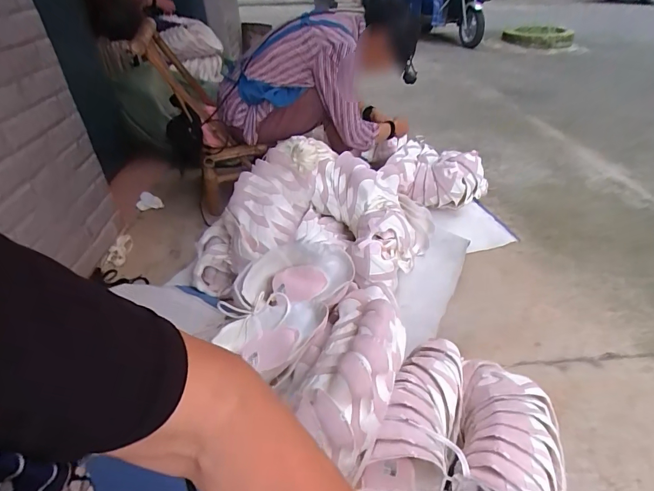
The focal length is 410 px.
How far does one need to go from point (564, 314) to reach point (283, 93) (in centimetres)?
105.8

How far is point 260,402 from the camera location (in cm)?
25.5

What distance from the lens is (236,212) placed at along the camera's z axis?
3.530 feet

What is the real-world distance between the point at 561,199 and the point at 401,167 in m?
0.76

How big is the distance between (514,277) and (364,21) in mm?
927

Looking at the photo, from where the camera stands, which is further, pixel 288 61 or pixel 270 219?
pixel 288 61

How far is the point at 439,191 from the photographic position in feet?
4.58

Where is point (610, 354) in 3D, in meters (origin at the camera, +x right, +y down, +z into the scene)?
(0.698, 0.267, 0.955)

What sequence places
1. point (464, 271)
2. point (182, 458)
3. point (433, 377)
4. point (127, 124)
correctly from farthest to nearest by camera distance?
point (127, 124)
point (464, 271)
point (433, 377)
point (182, 458)

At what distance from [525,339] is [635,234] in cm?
73.7

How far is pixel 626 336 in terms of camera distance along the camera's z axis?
1.01m

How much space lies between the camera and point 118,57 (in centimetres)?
229.5

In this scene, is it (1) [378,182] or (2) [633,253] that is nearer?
(1) [378,182]

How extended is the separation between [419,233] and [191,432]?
1.08 meters

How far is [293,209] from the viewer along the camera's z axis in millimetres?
1147

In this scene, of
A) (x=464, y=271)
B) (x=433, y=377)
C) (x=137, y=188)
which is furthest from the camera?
(x=137, y=188)

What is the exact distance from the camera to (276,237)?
105.5cm

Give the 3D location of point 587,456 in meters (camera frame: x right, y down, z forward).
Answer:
(0.512, 0.412, 0.764)

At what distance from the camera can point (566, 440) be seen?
78.4cm

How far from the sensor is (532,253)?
4.163 feet

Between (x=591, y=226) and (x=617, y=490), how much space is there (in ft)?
3.10

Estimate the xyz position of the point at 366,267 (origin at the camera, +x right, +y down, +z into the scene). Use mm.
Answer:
(98, 55, 992)

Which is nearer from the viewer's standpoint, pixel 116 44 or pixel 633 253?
pixel 633 253
